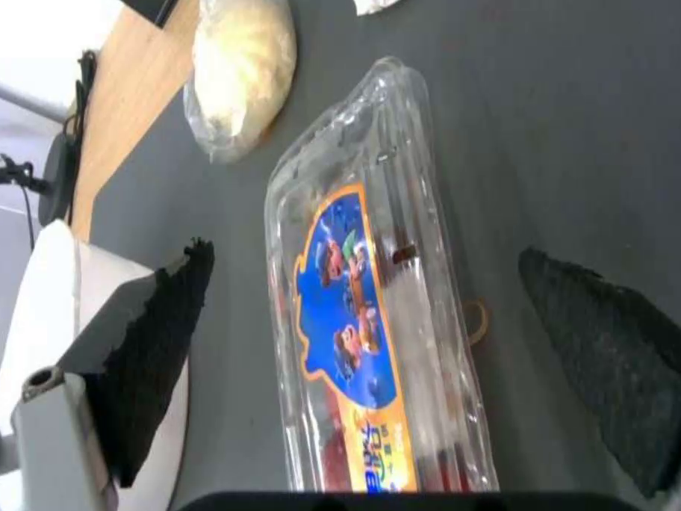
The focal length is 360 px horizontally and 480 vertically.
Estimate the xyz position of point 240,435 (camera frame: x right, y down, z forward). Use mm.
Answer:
(-69, 94, 250)

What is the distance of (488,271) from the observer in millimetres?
161

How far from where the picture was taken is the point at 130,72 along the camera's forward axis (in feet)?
1.790

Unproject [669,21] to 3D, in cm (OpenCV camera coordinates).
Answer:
(12.0, -6.4, 13.3)

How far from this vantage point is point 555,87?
0.154 meters

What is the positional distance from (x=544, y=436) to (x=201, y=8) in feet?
0.921

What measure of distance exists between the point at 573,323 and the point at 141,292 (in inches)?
4.43

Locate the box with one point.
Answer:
(364, 300)

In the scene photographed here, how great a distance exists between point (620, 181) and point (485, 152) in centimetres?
5.2

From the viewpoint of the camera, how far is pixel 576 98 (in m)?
0.149

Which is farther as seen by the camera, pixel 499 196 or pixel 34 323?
pixel 34 323

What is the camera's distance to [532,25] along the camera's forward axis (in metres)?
0.164

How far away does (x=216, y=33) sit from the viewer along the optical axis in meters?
0.242

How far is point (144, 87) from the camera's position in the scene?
49.5 centimetres

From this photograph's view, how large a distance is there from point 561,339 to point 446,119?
0.110 m

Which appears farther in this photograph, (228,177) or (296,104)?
(228,177)

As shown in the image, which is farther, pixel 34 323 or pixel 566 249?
pixel 34 323

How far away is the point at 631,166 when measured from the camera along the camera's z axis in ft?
0.440
